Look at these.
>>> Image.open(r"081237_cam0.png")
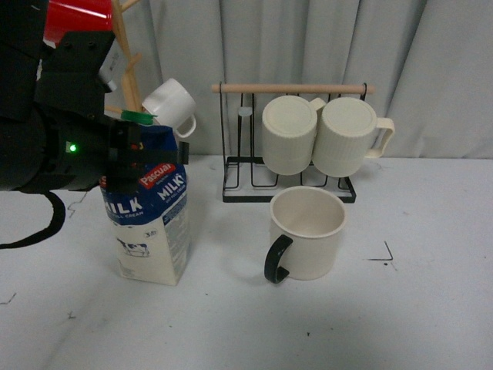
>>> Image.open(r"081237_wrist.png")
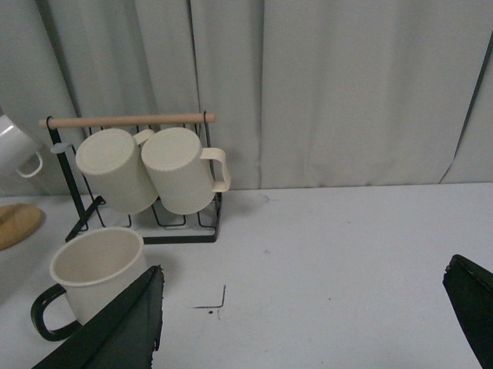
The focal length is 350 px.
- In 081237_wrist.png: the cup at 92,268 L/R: left
